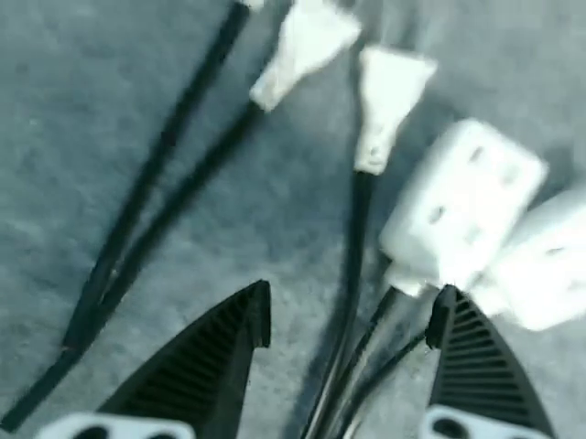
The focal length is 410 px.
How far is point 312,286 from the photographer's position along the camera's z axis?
0.144 m

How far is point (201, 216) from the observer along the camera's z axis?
0.144 meters

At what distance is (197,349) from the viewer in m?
0.095

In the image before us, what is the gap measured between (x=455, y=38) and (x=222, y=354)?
12.5 cm

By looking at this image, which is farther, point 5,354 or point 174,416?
point 5,354

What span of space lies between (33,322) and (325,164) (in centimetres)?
11.6

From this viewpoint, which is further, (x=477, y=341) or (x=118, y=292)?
(x=118, y=292)

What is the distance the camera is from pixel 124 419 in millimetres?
74

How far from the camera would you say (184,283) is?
0.144 m

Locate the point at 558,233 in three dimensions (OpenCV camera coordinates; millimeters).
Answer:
(76, 4, 123)

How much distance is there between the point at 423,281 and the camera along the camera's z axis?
0.131 metres

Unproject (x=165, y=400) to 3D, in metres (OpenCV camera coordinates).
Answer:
(-0.028, 0.036, 0.082)

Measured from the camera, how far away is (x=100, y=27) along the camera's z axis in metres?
0.143

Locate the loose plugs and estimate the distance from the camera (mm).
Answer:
[307,41], 136 mm

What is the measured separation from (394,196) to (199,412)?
9.2cm

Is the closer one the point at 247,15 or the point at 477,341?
the point at 477,341

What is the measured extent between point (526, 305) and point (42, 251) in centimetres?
16.1

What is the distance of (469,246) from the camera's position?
12.3 cm
